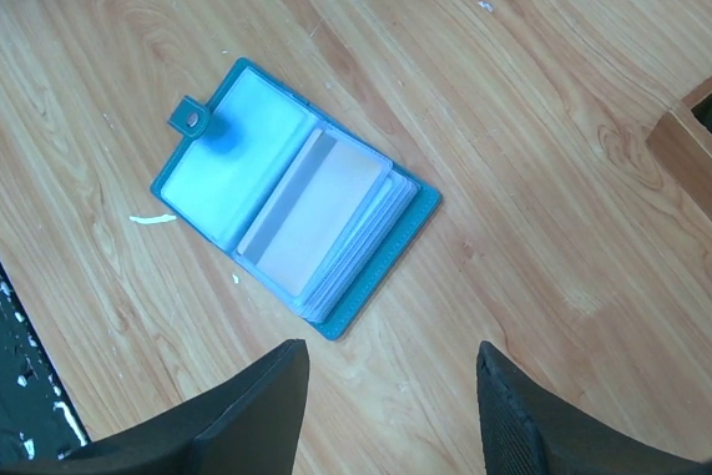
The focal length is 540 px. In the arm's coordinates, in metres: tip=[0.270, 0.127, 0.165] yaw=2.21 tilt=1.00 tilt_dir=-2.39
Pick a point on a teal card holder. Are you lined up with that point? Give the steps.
Teal card holder: at (208, 126)
Spot straight below the gripper: (443, 350)
Offset right in the picture ≈ -0.142 m
Offset up in the picture ≈ 0.136 m
Picture right, in the arm's axes = (cos(yaw), sin(yaw)) = (cos(2.21), sin(2.21)) = (-0.597, 0.803)
Picture up, in the arm's axes = (-sin(yaw), cos(yaw)) = (-0.803, -0.597)
Move = offset right · picture right + offset up · picture up = -0.142 · (-0.597, 0.803) + 0.136 · (-0.803, -0.597) = (-0.024, -0.195) m
New position = tip + move = (0.270, 0.127) + (-0.024, -0.195) = (0.246, -0.068) m
Length of the move = √((-0.024)² + (-0.195)²) = 0.196 m
Lined up (within 0.02 m)? 0.196 ≥ 0.02, so no
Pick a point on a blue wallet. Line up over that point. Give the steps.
Blue wallet: at (286, 191)
Spot straight below the gripper: (443, 350)
Offset right in the picture ≈ -0.090 m
Offset up in the picture ≈ 0.090 m
Picture right, in the arm's axes = (cos(yaw), sin(yaw)) = (cos(2.21), sin(2.21)) = (-0.597, 0.803)
Picture up, in the arm's axes = (-sin(yaw), cos(yaw)) = (-0.803, -0.597)
Move = offset right · picture right + offset up · picture up = -0.090 · (-0.597, 0.803) + 0.090 · (-0.803, -0.597) = (-0.019, -0.126) m
New position = tip + move = (0.270, 0.127) + (-0.019, -0.126) = (0.251, 0.001) m
Length of the move = √((-0.019)² + (-0.126)²) = 0.127 m
Lined up to begin with (within 0.02 m)? 0.127 ≥ 0.02, so no
